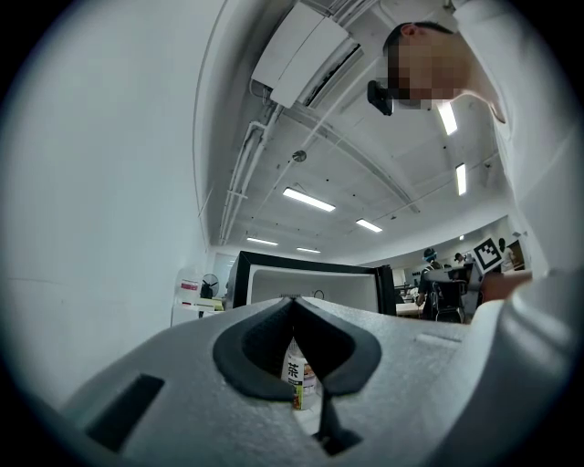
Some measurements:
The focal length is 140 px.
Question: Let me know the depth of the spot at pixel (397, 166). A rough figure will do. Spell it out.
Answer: two hundred forty centimetres

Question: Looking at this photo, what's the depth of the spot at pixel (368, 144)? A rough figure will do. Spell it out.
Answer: two hundred eight centimetres

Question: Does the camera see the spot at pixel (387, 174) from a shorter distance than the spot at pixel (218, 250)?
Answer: yes

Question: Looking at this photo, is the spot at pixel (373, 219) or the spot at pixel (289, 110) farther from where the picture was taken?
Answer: the spot at pixel (373, 219)

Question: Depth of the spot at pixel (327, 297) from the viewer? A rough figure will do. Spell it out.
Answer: fifty-two centimetres

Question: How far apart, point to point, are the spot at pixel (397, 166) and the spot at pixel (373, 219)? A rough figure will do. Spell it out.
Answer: two hundred forty-nine centimetres

